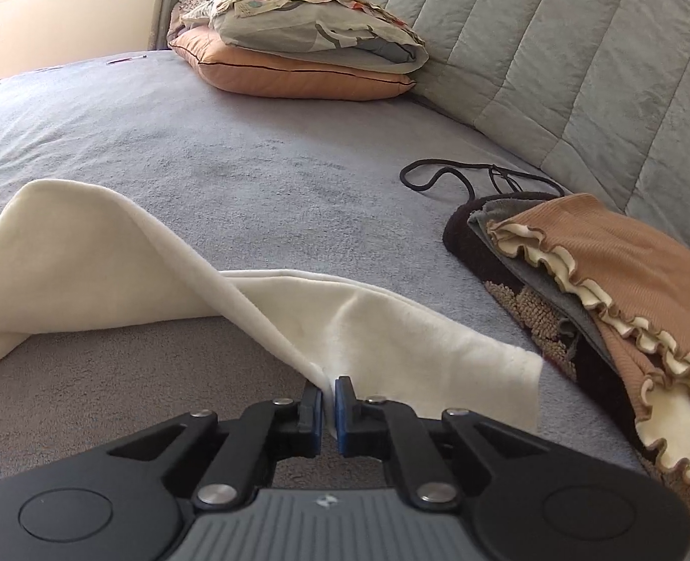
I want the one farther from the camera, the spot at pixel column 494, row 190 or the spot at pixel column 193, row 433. the spot at pixel column 494, row 190
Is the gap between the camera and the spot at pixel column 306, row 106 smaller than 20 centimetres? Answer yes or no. no
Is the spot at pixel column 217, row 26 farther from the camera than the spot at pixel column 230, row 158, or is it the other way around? the spot at pixel column 217, row 26
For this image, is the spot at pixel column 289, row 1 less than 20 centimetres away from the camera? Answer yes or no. no
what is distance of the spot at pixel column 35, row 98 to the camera 54.0 centimetres
